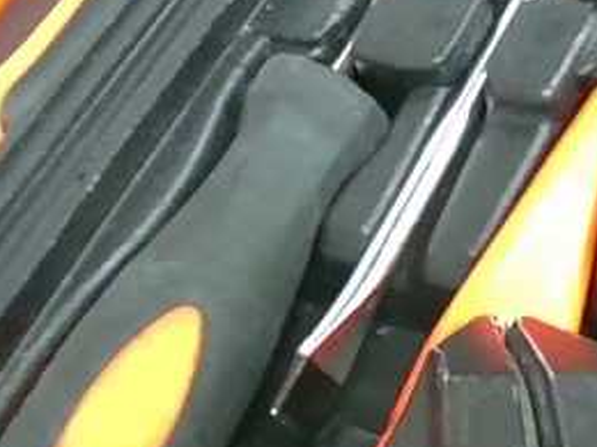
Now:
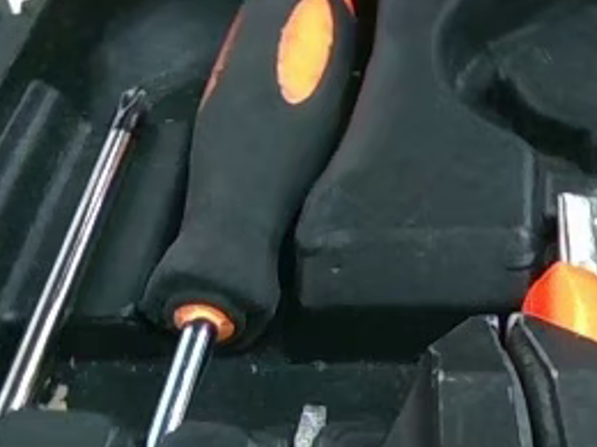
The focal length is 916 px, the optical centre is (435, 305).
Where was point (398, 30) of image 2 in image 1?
out of view
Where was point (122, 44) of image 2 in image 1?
out of view
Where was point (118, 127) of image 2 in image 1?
out of view
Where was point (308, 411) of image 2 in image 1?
out of view
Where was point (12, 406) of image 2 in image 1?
out of view
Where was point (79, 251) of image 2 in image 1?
out of view
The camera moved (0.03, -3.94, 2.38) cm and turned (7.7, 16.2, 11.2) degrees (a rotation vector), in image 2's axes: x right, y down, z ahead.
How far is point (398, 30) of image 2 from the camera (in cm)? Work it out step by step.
Same point in image 1: out of view, so can't triangulate
Depth by eye ≈ 15.5 cm
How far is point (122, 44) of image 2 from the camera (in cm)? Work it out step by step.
Same point in image 1: out of view, so can't triangulate
Depth by eye ≈ 16.8 cm
